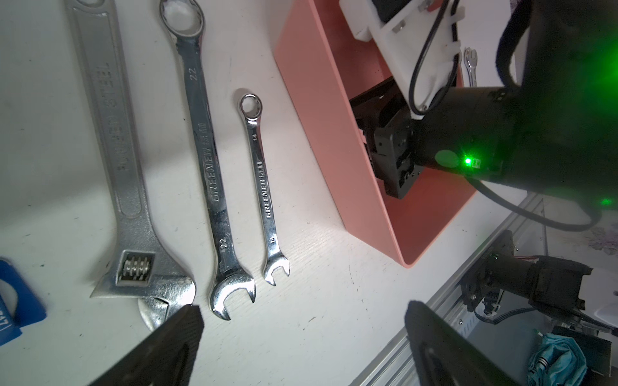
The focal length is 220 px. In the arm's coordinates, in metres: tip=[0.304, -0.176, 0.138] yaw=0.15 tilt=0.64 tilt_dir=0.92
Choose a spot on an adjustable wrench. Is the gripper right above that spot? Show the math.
Adjustable wrench: at (117, 150)
Spot straight below the gripper: (243, 241)
Gap right in the image ≈ -0.091 m
Gap up in the image ≈ 0.075 m
Image right, in the arm's axes = (cos(yaw), sin(yaw)) = (cos(0.15), sin(0.15)) = (0.989, 0.149)
Image up, in the arm's axes = (-sin(yaw), cos(yaw)) = (-0.149, 0.989)
Move = gap right × image right + gap up × image up = -0.091 × (0.989, 0.149) + 0.075 × (-0.149, 0.989) = (-0.101, 0.061) m
Target = tip + move = (0.304, -0.176) + (-0.101, 0.061) = (0.203, -0.115) m
Distance to move = √((-0.101)² + 0.061²) = 0.118 m
Lined up (within 0.02 m)? 0.118 ≥ 0.02, so no
